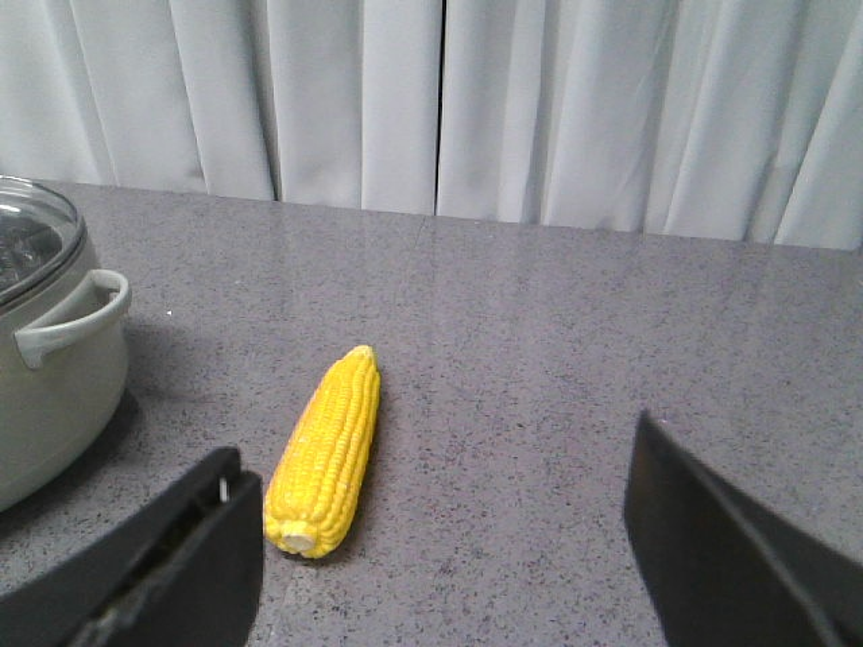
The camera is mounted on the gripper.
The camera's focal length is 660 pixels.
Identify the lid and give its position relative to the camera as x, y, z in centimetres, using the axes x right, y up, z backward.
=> (-26.2, 5.8, -45.5)
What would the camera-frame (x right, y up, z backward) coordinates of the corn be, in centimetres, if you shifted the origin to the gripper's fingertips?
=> (-6.5, -6.9, -24.8)
